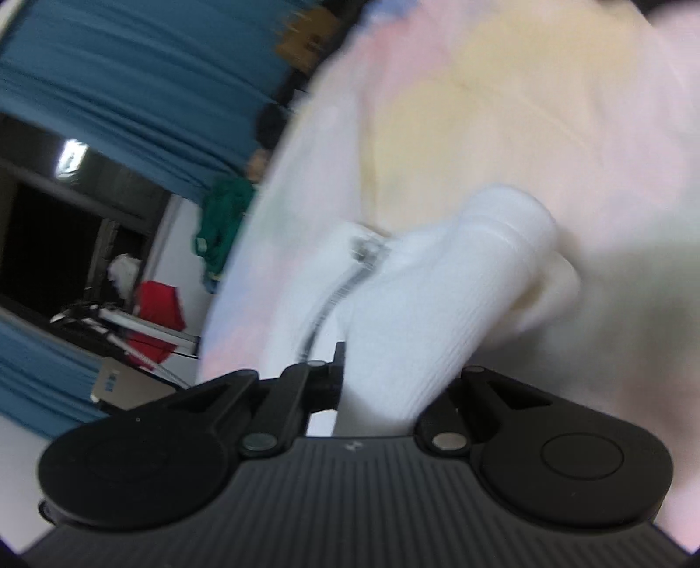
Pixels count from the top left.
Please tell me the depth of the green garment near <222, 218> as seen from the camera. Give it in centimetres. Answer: Around 128.1 cm.
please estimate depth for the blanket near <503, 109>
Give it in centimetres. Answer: Around 23.1 cm.
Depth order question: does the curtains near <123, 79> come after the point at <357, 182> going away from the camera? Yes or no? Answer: Yes.
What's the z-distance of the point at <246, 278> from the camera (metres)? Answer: Around 0.510 m.
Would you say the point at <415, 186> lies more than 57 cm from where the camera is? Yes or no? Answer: No.
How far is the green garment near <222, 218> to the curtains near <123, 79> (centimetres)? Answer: Around 100.4 cm.
